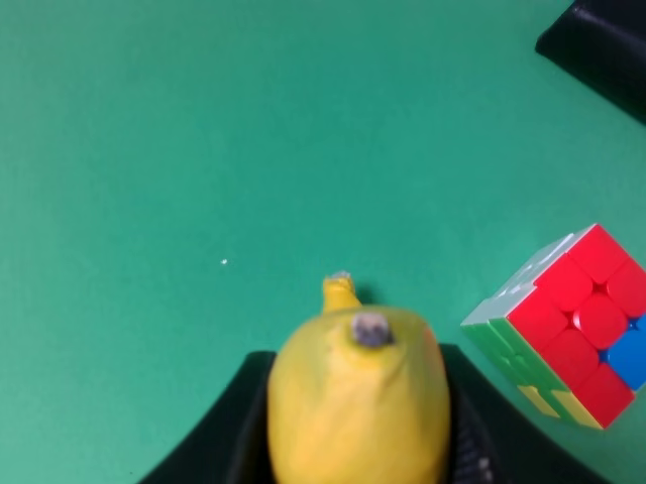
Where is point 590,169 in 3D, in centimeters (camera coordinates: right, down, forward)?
(11.3, -2.8, 26.1)

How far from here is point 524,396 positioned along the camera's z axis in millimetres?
234

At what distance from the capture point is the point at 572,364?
0.625 feet

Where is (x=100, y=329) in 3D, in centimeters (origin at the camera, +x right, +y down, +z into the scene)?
(-8.9, 3.7, 24.8)

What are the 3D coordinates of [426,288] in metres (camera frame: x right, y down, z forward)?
(0.042, 0.021, 0.246)

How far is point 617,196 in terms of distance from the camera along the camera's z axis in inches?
10.16

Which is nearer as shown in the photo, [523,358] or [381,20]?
[523,358]

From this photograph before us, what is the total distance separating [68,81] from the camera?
0.281 metres

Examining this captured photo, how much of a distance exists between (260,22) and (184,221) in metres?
0.105

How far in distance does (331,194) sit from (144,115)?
9.4 cm

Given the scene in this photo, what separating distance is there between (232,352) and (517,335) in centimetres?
10.8

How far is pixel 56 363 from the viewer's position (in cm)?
24.3

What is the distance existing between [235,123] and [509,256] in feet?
0.430

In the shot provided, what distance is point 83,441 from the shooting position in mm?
232

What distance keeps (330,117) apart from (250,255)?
7.1cm

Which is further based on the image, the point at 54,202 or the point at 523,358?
the point at 54,202

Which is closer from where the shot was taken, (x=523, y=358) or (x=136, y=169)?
(x=523, y=358)

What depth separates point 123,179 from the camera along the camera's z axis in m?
0.269

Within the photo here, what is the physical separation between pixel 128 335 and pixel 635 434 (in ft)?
0.657

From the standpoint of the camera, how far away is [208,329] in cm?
24.4

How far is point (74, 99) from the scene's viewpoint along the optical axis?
279 mm
